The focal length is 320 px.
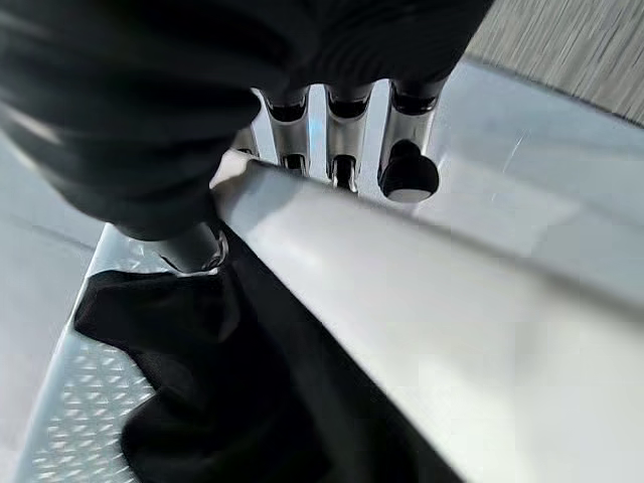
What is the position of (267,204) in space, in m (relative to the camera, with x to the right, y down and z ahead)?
(-0.012, -0.016, 0.096)

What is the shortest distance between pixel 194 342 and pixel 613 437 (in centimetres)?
9.6

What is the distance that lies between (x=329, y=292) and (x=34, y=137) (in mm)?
72

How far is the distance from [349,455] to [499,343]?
5.9 cm

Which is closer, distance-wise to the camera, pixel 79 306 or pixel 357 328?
pixel 357 328

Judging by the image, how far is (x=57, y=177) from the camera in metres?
0.08

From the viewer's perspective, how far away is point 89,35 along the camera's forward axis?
2.15 inches

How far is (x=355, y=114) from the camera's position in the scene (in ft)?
0.39

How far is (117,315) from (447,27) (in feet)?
0.33

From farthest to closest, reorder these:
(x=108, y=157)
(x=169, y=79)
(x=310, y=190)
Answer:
1. (x=310, y=190)
2. (x=108, y=157)
3. (x=169, y=79)

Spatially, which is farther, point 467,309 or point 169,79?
point 467,309

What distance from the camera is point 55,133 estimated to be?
0.07 meters

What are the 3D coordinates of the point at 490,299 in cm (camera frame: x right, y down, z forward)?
(4.1, 0.9, 7.1)

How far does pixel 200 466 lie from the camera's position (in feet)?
0.48

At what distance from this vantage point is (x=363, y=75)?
0.241 ft

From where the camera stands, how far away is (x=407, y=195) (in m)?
0.10

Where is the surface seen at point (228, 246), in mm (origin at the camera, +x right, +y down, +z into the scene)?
(-26, -4, 105)

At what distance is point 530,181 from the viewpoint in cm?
43.1

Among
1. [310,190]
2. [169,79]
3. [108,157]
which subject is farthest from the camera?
[310,190]

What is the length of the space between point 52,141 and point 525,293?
105 millimetres

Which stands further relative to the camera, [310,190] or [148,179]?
[310,190]

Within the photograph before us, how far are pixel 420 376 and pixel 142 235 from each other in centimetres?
9.0

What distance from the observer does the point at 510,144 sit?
481 mm
